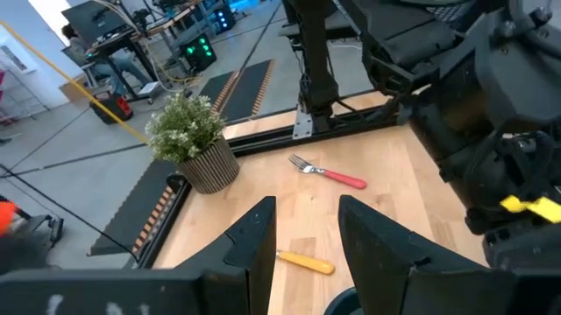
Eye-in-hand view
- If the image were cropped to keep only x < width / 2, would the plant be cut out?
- no
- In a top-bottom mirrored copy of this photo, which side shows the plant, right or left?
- left
